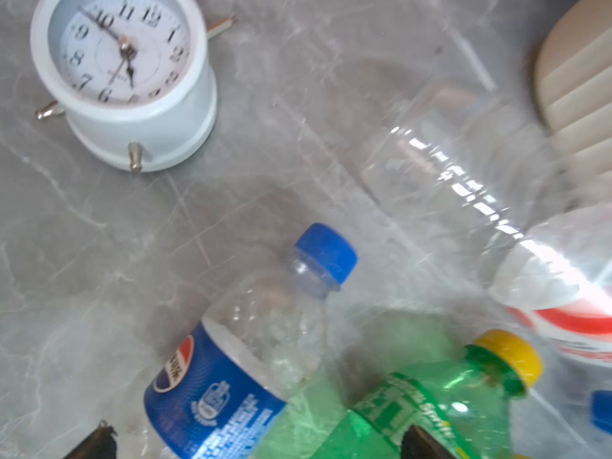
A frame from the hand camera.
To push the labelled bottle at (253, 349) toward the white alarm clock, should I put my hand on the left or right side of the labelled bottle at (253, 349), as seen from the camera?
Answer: Right
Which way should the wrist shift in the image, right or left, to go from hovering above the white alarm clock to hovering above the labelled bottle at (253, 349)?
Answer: Right
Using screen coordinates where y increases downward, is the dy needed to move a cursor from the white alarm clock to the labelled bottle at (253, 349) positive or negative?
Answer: Positive
